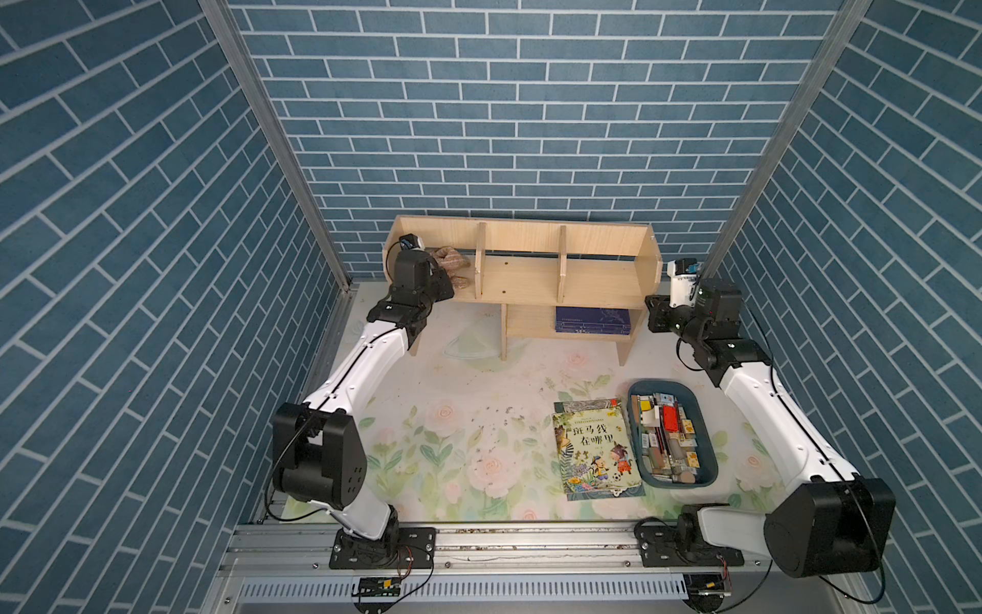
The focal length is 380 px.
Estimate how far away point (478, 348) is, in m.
1.072
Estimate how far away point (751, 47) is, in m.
0.773
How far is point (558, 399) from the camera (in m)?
0.964
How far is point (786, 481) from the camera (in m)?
0.448
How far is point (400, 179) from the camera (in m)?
0.996
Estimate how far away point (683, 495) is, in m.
0.817
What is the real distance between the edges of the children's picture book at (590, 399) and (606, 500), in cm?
23.1
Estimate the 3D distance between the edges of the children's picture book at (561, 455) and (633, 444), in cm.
16.8
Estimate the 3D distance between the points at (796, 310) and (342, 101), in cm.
114.3
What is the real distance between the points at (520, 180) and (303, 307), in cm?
68.3
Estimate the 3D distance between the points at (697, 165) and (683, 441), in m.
0.688
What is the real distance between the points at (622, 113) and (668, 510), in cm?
88.3
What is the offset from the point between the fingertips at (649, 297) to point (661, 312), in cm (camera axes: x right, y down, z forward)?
-1.5, 3.4, -10.1
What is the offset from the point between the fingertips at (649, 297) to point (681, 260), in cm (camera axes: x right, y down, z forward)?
1.7, -6.3, -11.8
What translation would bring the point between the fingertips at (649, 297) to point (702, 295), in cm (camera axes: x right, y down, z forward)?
1.5, 0.6, -20.0
